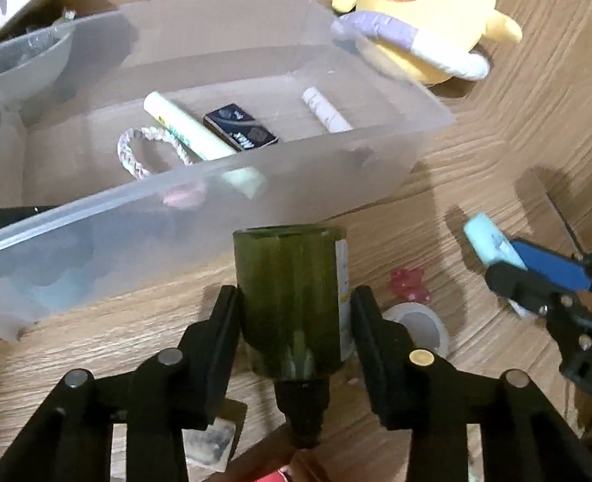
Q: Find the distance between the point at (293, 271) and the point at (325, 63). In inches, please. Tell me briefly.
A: I'd say 7.8 inches.
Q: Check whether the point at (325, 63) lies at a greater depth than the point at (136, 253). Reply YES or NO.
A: YES.
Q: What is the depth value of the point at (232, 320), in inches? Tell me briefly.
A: Its depth is about 4.0 inches.
